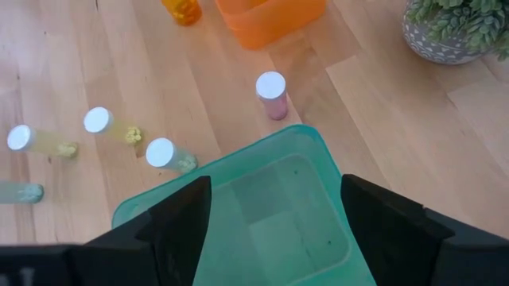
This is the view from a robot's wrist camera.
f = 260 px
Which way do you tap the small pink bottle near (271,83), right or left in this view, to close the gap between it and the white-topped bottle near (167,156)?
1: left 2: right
1
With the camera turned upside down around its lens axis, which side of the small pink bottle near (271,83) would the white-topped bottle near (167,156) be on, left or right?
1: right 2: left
1
